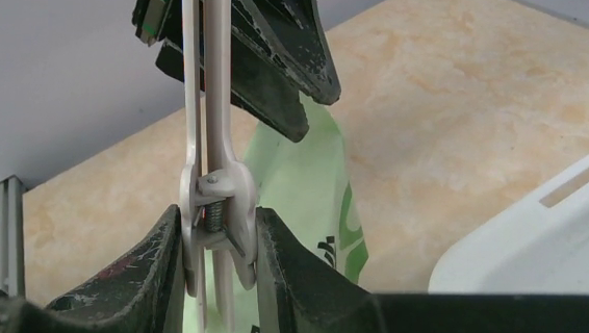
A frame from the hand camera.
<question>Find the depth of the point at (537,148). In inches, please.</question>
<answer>About 17.9 in.</answer>
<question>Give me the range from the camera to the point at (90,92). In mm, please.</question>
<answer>About 613 mm.</answer>
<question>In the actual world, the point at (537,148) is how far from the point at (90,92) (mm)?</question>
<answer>About 553 mm.</answer>
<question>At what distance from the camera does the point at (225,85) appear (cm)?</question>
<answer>About 13.0 cm.</answer>
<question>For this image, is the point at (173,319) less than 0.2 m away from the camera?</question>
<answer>Yes.</answer>
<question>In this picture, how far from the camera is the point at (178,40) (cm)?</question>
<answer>About 20.6 cm.</answer>
